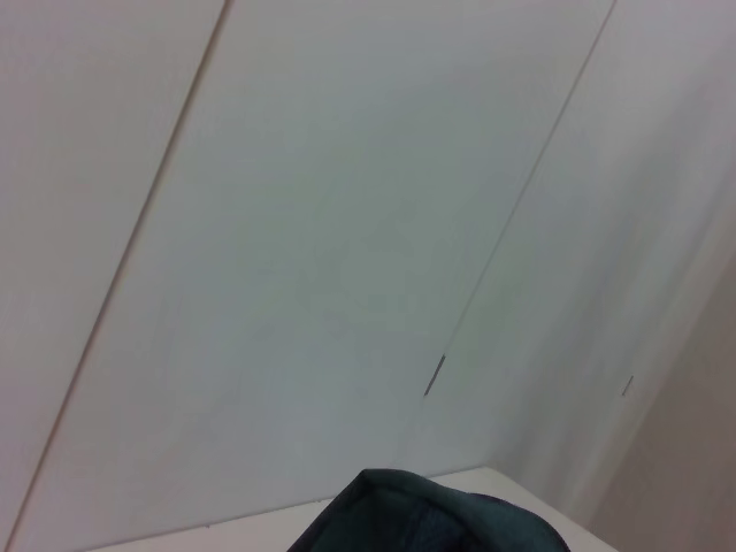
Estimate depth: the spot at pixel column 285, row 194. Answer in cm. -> 39.8
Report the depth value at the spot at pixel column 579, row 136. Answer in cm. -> 65.4
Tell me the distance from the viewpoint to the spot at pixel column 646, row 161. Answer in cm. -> 81.9
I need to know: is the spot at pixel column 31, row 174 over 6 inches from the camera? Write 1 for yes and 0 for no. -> 1
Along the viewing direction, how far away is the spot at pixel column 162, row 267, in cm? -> 35.5
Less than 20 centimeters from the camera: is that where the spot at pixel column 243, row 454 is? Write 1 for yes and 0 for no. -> 0
